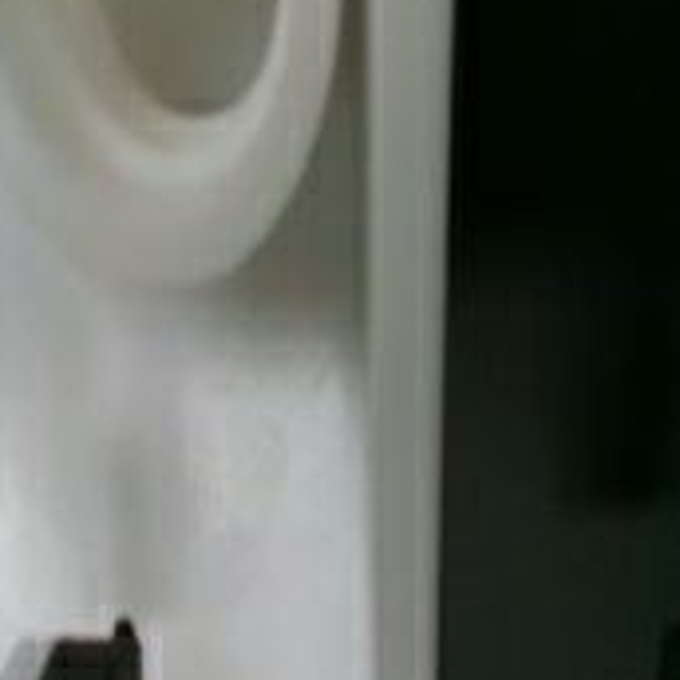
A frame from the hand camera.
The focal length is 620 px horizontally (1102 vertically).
Question: From the camera, how far is the socket near (156, 69)? Tell me briefly.
Answer: Depth: 0.086 metres.

Question: How far is the socket near (156, 69) from point (144, 349)? Tell me briefly.
Answer: ~0.023 metres

Question: How far is point (591, 421) from where the picture was taken? Tell me briefly.
Answer: Somewhere near 0.097 metres.

Question: Measure the straight-line distance from point (460, 504) to point (547, 365). Tell me briefly.
Answer: About 0.018 metres, straight-line.

